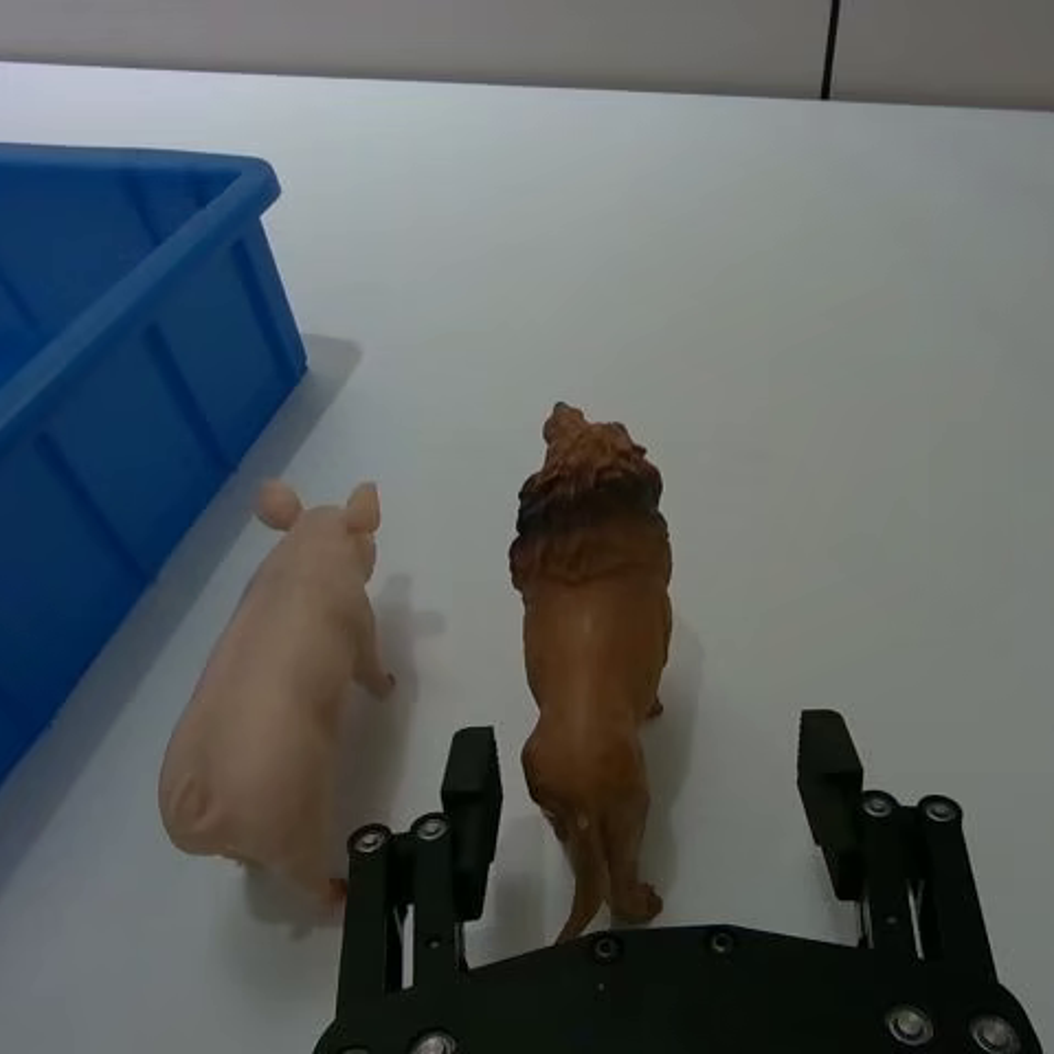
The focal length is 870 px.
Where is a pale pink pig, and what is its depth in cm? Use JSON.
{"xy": [279, 692], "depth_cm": 16.2}
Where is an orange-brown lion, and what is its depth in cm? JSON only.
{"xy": [596, 637], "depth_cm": 16.0}
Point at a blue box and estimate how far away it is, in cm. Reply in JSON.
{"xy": [80, 396], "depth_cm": 20.4}
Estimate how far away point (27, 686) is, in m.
0.203
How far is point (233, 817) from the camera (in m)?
0.149
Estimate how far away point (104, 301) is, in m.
0.214
